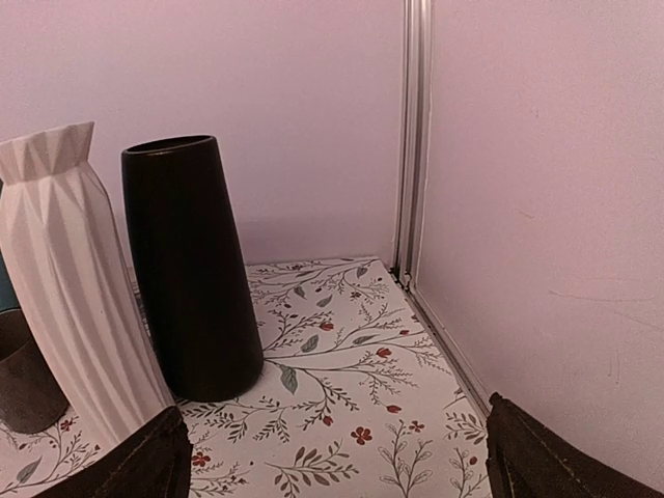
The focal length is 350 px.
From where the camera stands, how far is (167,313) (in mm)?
235

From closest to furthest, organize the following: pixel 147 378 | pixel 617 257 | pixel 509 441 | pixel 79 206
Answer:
pixel 509 441 < pixel 79 206 < pixel 617 257 < pixel 147 378

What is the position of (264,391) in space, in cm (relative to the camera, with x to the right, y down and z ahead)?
(-6.1, 12.9, 29.3)

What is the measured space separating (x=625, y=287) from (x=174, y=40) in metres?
0.533

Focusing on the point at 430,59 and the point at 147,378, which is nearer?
the point at 147,378

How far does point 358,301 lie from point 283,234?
0.157 meters

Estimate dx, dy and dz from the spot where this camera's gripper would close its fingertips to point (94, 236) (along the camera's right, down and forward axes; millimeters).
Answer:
(-134, -58, 73)

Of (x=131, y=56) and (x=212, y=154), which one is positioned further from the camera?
(x=131, y=56)

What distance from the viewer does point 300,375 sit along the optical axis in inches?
12.38

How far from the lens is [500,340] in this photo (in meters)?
0.320

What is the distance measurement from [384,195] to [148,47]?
1.301 ft

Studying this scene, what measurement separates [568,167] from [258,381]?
316 millimetres

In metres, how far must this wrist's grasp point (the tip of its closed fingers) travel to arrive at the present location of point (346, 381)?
0.226

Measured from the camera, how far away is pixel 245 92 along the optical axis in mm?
424

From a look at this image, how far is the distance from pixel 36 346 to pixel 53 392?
1.92 inches

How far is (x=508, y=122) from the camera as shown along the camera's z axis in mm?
285

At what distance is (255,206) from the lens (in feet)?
1.605

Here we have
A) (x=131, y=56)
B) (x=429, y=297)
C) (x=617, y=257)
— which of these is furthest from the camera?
(x=429, y=297)

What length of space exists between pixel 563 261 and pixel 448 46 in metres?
0.293

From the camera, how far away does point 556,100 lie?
0.219m

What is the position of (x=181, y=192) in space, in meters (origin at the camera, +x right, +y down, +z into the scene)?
(-0.097, -0.035, 0.210)

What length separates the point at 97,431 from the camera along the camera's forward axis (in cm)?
19.9

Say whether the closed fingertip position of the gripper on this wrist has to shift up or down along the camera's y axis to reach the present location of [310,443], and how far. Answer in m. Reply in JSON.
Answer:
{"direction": "down", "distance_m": 0.099}

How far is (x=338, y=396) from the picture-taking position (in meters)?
0.291

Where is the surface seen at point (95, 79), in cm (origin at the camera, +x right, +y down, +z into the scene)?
(-32.5, -23.0, 37.3)

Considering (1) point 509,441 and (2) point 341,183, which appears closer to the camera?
(1) point 509,441

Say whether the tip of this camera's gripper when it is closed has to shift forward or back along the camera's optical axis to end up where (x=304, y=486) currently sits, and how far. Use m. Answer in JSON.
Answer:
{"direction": "forward", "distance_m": 0.116}
